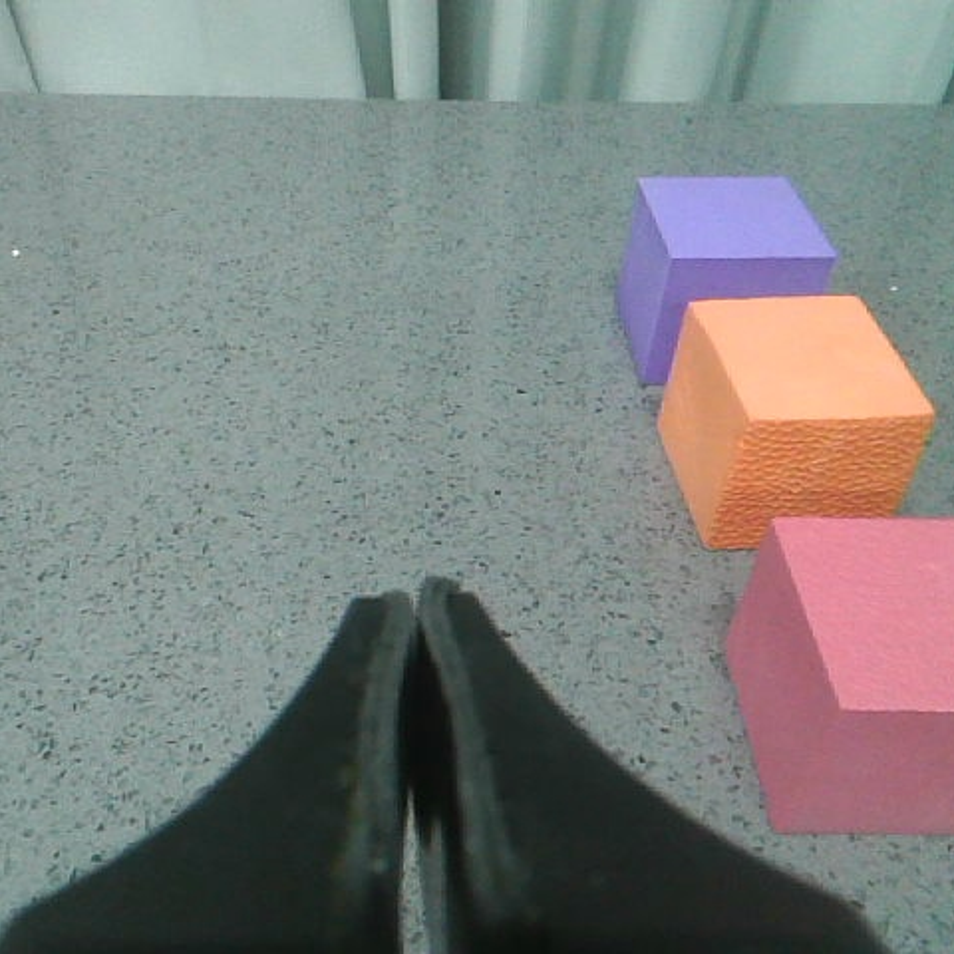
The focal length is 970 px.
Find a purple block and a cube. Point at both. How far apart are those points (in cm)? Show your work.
Purple block: pixel (708, 237), depth: about 36.8 cm
Cube: pixel (795, 416), depth: about 29.1 cm
Offset in the image plane: about 6.9 cm
Depth offset = 36.8 - 29.1 = 7.7 cm
Total distance = sqrt(offset in the image plane^2 + depth offset^2) = sqrt(6.9^2 + 7.7^2) = 10.3 cm
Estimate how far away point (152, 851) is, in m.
0.065
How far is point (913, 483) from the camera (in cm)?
35.4
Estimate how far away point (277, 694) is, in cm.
28.7
